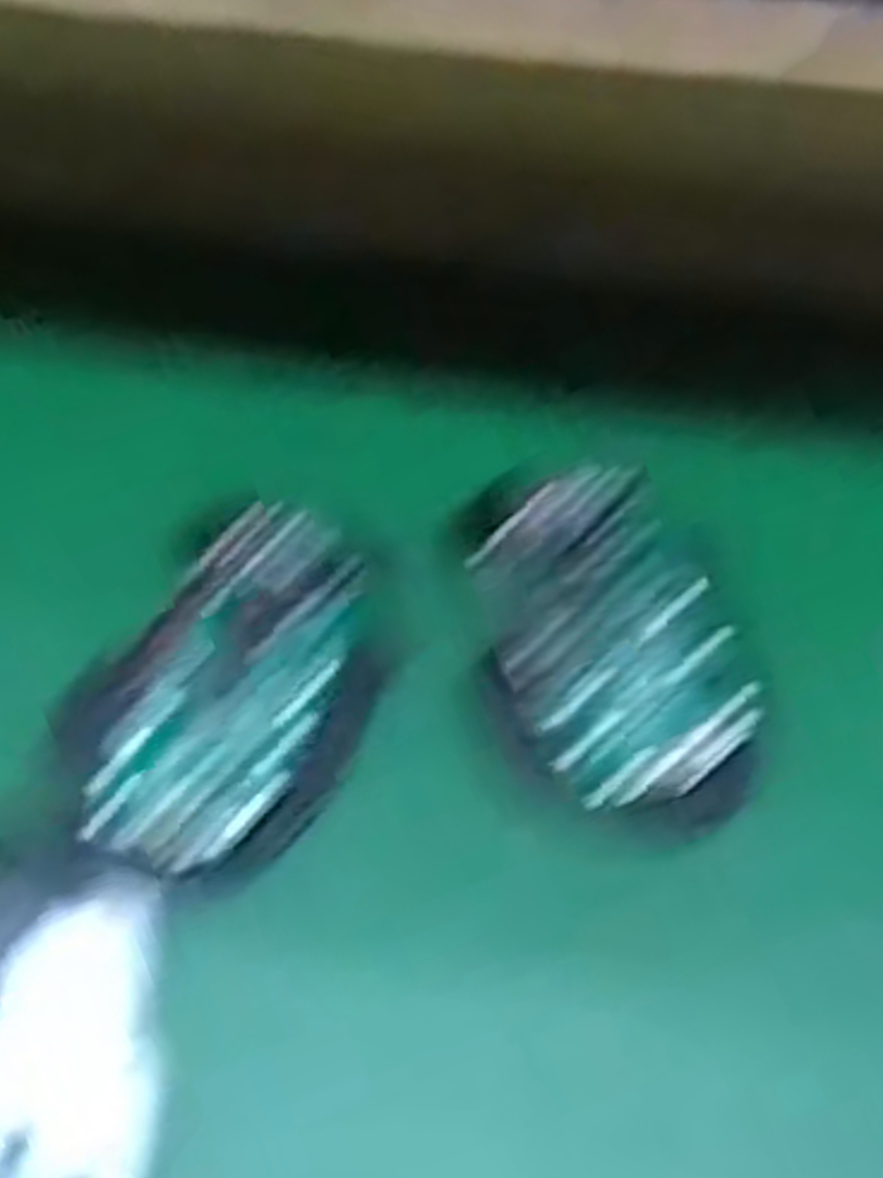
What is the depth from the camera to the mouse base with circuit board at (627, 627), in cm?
41.1
